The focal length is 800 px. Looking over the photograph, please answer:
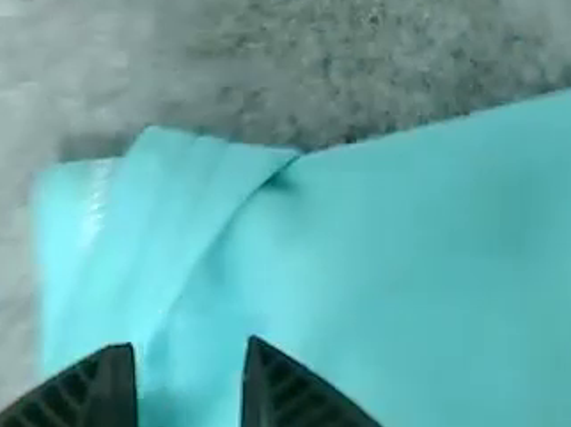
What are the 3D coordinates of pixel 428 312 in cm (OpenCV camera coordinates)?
(3.3, 2.3, 19.2)

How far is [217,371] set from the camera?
0.631 ft

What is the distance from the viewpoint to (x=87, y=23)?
0.19 meters

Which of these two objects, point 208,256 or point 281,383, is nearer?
point 281,383

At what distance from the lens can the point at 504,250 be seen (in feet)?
0.63

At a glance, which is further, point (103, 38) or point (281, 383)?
point (103, 38)

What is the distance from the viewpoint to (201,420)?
0.19m

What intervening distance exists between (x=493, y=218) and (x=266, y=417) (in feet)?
0.32

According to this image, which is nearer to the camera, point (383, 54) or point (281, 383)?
point (281, 383)

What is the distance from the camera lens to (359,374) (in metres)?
0.19

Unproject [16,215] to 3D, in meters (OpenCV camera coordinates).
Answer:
(-0.065, 0.000, 0.189)

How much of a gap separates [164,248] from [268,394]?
3.02 inches

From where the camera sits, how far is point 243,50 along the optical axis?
0.19m

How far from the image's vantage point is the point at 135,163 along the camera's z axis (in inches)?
7.35

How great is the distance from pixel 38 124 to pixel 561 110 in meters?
0.12

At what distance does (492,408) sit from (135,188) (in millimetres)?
95

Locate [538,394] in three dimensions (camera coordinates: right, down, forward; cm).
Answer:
(5.6, 4.1, 18.9)

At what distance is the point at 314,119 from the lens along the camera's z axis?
0.19 metres

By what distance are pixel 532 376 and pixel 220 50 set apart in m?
0.10

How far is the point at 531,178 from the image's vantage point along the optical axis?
192 millimetres

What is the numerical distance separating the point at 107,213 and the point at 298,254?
4.7 centimetres
